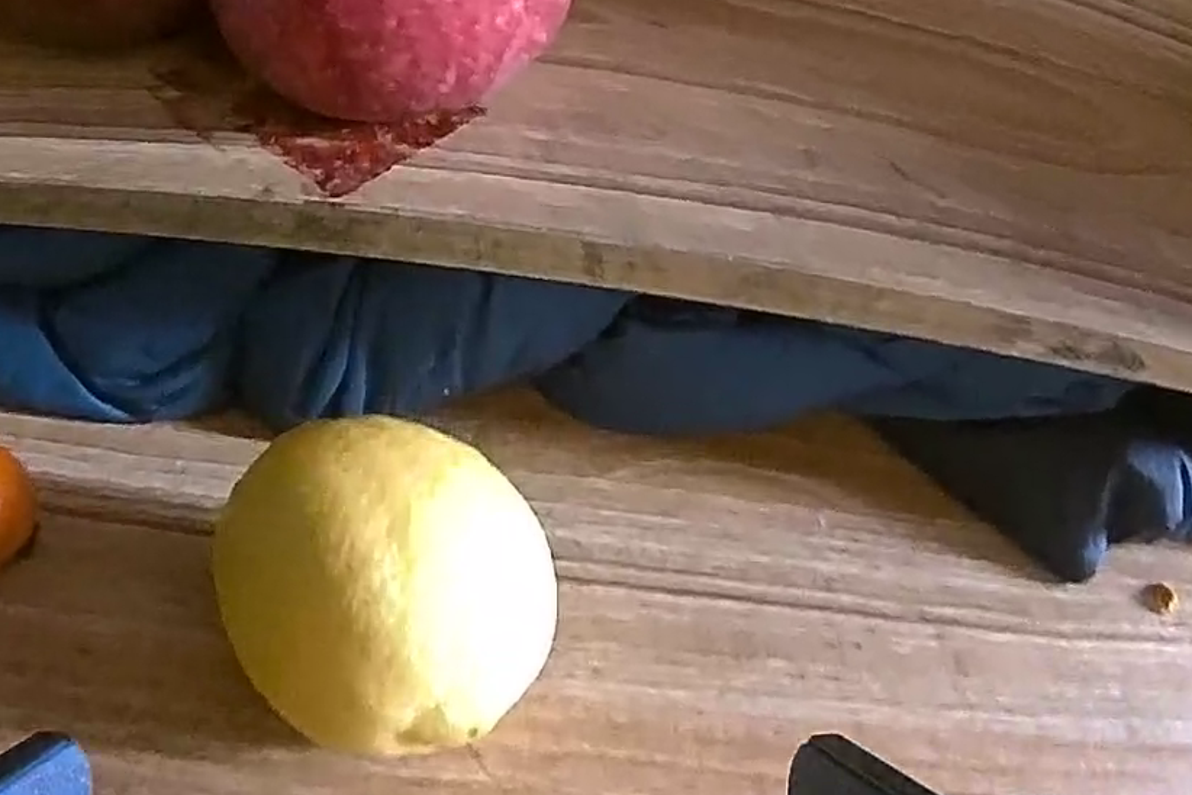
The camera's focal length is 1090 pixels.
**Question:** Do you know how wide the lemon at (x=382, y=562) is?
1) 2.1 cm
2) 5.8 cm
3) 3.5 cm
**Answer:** 2) 5.8 cm

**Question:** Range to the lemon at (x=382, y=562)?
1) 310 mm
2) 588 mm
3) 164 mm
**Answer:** 3) 164 mm

